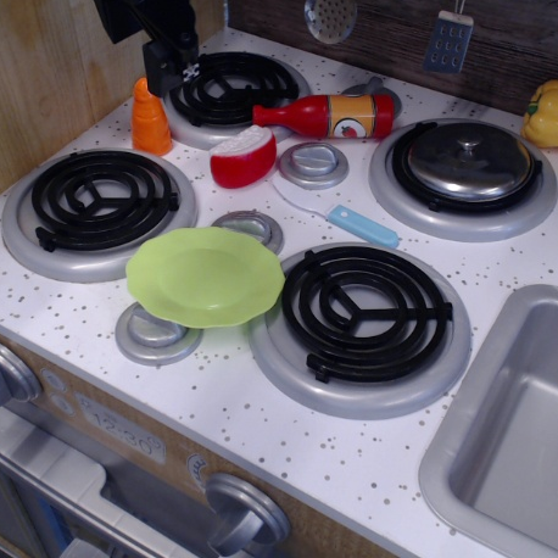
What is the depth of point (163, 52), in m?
0.416
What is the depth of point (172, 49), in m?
0.414
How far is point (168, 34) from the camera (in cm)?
40.4
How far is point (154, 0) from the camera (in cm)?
40.8
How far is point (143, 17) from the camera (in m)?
0.405
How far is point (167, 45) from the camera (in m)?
0.414
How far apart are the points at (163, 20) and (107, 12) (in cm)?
7.1
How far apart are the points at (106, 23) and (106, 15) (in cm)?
0.8
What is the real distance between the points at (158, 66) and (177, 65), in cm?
1.0
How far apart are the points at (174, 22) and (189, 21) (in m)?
0.008
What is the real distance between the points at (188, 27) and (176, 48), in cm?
1.5
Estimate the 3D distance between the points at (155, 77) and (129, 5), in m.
0.045
